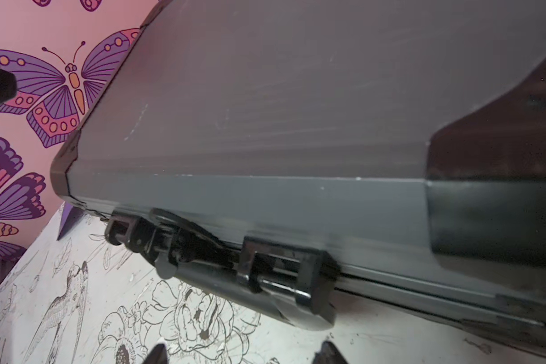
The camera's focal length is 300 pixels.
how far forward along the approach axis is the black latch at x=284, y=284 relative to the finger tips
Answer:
About 0.022 metres.
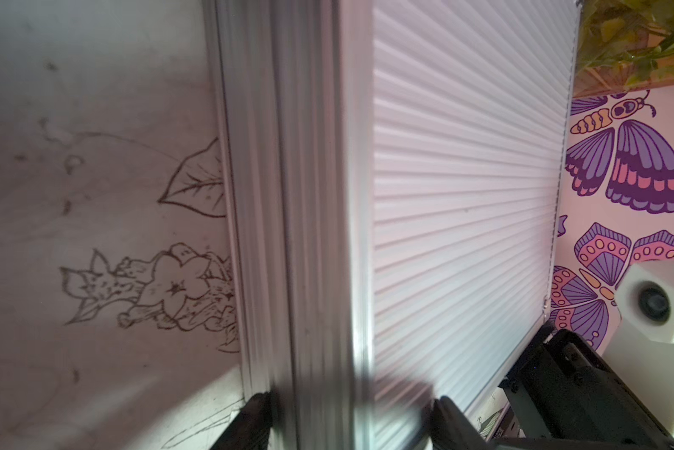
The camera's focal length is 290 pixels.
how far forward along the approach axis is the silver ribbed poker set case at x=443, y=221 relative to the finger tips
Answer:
About 0.012 metres.
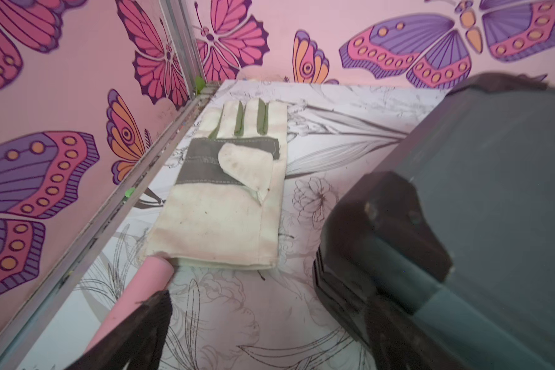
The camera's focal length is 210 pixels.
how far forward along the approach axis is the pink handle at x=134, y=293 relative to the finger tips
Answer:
About 0.046 metres.
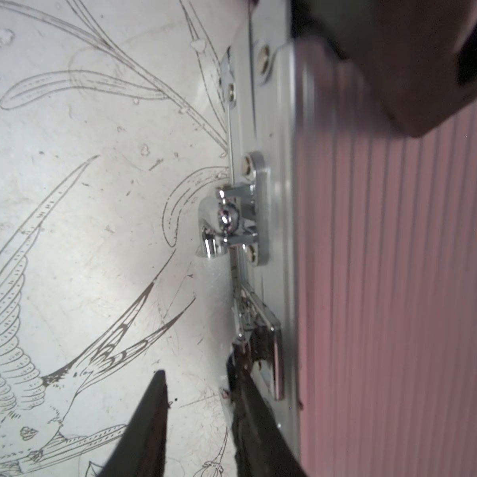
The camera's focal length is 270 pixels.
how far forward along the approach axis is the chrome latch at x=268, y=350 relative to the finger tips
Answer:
About 0.008 metres.
